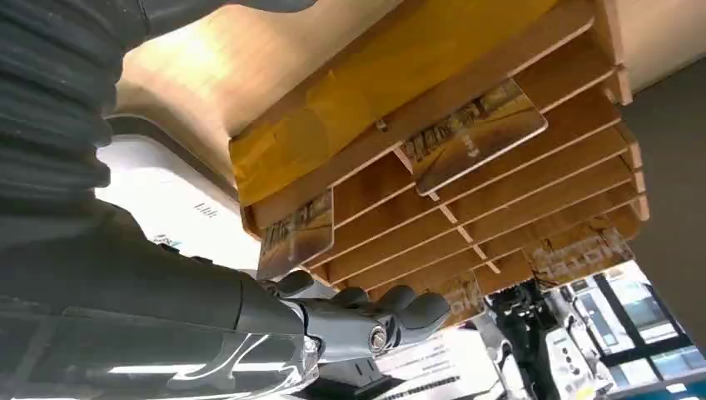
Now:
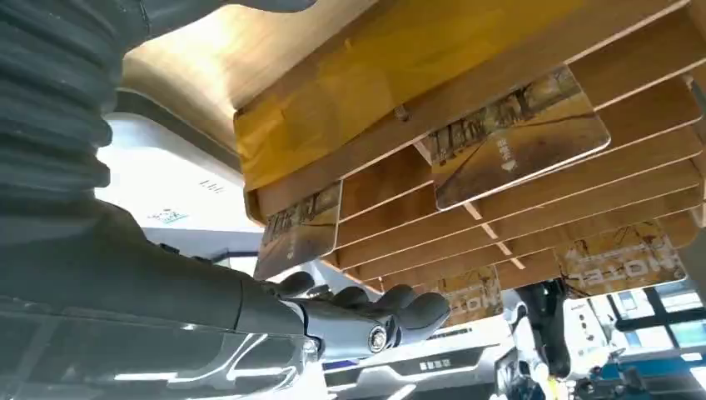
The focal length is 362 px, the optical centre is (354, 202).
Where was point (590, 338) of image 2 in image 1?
[576, 372]
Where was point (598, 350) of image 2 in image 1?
[585, 385]
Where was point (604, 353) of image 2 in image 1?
[591, 389]
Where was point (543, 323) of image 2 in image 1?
[528, 361]
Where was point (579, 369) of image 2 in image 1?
out of view
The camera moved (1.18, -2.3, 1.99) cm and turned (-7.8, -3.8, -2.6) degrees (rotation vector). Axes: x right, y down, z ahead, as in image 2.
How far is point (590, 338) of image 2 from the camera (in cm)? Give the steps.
In image 1: (576, 372)
Lens distortion: small
Corrected for the turn = (576, 372) rotated by (7.8, 3.8, 2.6) degrees = (590, 331)
Disparity in y = 331 - 338 = -7 px, too small to triangulate
Depth by eye ≈ 174.7 cm
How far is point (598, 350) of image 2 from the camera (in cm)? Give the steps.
In image 1: (585, 385)
Lens distortion: small
Corrected for the turn = (585, 385) rotated by (7.8, 3.8, 2.6) degrees = (598, 344)
Disparity in y = 344 - 350 = -6 px, too small to triangulate
Depth by eye ≈ 173.2 cm
